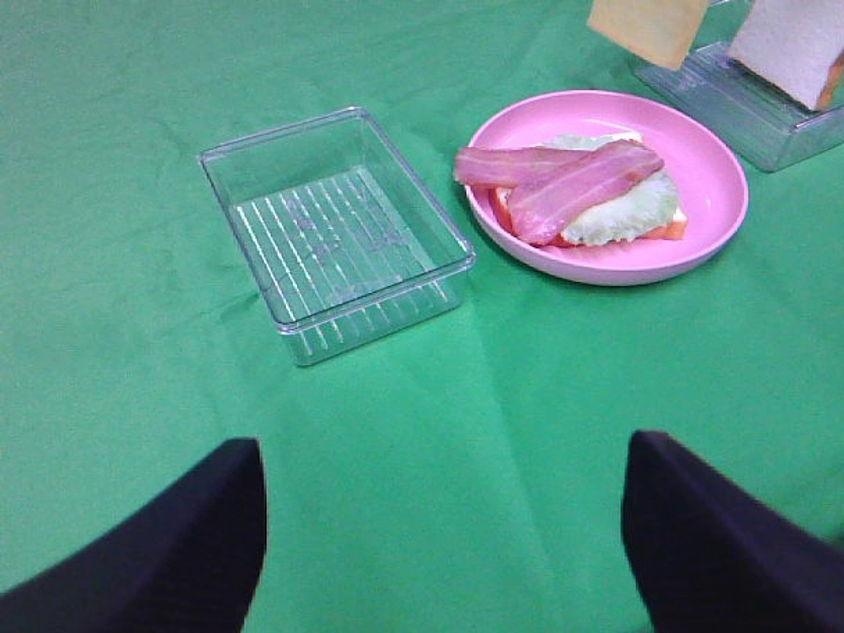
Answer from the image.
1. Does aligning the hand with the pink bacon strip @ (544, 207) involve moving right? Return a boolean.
True
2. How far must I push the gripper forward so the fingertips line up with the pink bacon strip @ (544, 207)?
0.380 meters or so.
